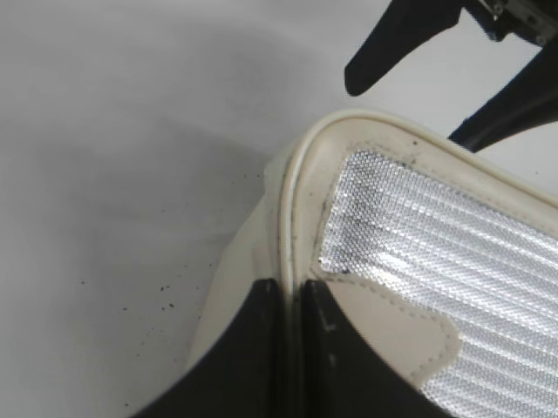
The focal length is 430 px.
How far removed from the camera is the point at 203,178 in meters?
0.27

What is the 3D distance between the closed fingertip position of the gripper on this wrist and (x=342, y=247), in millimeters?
39

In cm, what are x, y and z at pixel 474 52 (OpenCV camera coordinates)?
(16.1, -11.7, 35.6)

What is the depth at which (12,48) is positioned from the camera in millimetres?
274

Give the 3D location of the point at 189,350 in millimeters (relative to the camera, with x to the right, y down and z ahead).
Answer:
(-49, 86, 239)

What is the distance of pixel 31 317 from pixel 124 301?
0.05 meters

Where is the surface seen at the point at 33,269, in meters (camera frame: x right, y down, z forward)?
(-0.134, 0.041, 0.237)

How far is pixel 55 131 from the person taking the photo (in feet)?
0.86

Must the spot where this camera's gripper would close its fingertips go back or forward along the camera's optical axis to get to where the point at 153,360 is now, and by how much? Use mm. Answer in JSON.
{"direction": "forward", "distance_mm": 114}

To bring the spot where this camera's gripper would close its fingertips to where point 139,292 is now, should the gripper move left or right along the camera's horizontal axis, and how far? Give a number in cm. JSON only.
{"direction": "left", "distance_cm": 8.1}

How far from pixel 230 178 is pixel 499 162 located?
0.675ft

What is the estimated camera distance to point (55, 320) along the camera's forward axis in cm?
23.1

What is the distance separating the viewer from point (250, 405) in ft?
0.21

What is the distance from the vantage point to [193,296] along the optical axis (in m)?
0.25

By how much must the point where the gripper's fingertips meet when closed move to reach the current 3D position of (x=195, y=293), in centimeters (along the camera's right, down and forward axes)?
(-5.1, 2.2, 13.0)

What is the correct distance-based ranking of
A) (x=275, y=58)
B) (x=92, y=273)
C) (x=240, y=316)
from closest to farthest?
(x=240, y=316) < (x=92, y=273) < (x=275, y=58)

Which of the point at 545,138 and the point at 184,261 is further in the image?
the point at 545,138

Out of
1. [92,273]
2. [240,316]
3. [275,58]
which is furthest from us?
[275,58]

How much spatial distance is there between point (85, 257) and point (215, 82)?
0.14m

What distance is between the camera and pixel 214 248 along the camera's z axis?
0.26m

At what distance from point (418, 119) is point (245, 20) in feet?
0.48

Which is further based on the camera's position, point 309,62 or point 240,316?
point 309,62

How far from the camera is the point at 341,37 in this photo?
0.33 metres

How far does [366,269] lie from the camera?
15.2 cm

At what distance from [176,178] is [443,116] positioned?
0.669 feet

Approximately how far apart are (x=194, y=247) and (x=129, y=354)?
0.219ft

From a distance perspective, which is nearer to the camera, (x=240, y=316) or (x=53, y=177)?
(x=240, y=316)
